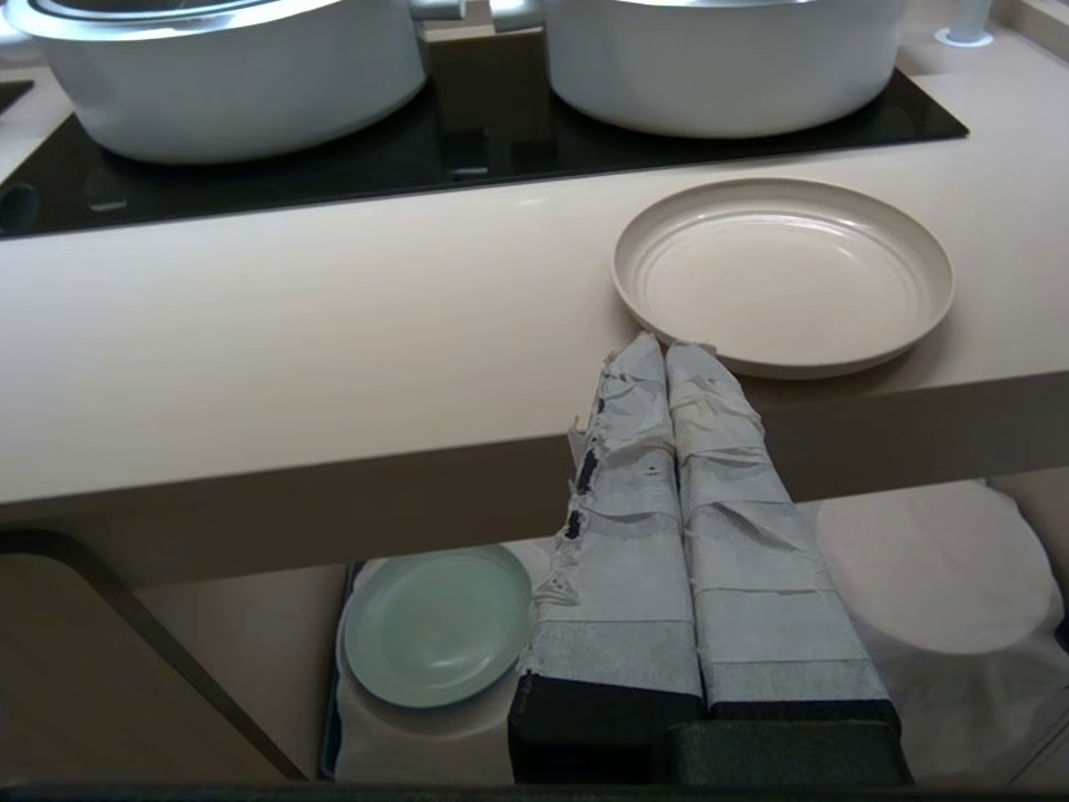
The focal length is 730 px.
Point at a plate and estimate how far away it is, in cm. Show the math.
Pixel: (773, 269)
Endpoints: (614, 278), (953, 278)
Size in pixels = 953 - 614 = 339 px
Physical size ≈ 19.7 cm
Distance from the camera = focal length * physical size / size in pixels = 730 * 19.7 / 339 = 42.4 cm
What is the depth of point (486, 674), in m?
0.713
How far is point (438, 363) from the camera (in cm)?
41.7
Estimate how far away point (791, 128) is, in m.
0.584
